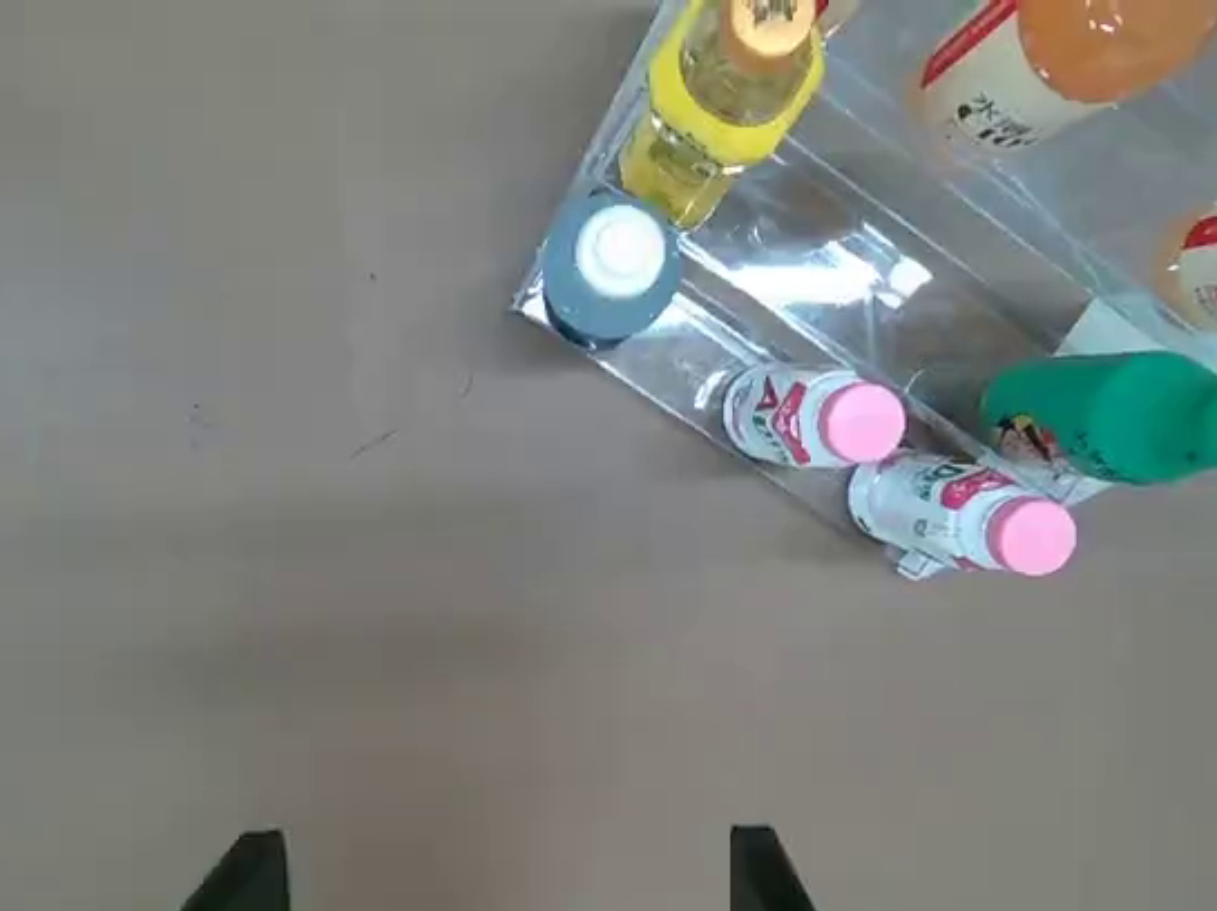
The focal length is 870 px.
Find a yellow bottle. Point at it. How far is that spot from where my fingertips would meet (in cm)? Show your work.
Where the fingertips would meet: pixel (516, 842), depth ≈ 15.6 cm
Yellow bottle: pixel (735, 68), depth ≈ 30.4 cm
Forward = object depth - fingertip depth = 30.4 - 15.6 = 14.8 cm
Right of the fingertips ≈ 7.0 cm
Down from the fingertips ≈ -22.2 cm
Straight-line distance = √(forward² + right² + down²) = √(14.8² + 7.0² + (-22.2)²) = 27.6 cm
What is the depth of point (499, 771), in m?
0.665
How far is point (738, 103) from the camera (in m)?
0.324
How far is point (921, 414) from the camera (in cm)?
55.6
